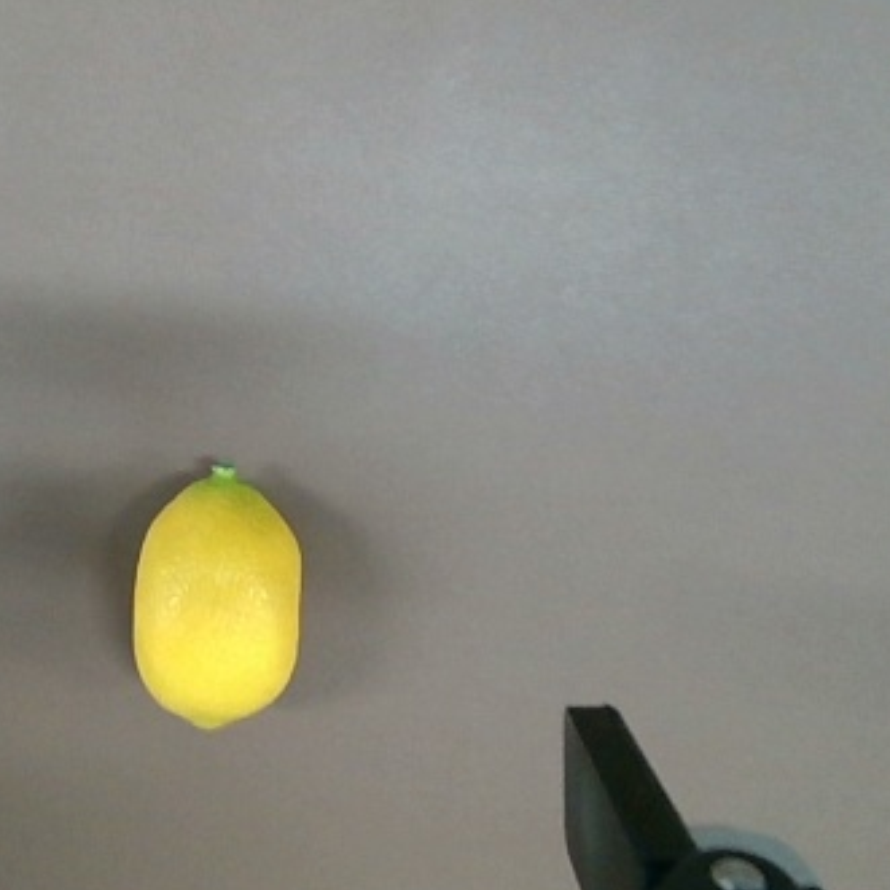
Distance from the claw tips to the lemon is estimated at 18 centimetres.
